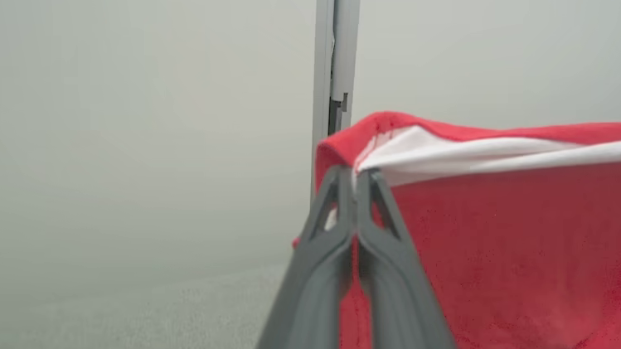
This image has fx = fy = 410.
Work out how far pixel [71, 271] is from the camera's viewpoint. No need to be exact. around 668 millimeters
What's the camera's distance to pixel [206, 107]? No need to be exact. around 634 millimeters
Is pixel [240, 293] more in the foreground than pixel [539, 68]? yep
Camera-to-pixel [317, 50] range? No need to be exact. around 651 millimeters
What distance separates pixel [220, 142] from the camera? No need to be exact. around 659 millimeters
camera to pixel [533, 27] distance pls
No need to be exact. around 751 millimeters
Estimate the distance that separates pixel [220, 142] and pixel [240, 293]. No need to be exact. around 299 millimeters
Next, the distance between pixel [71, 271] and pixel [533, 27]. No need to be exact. around 924 millimeters
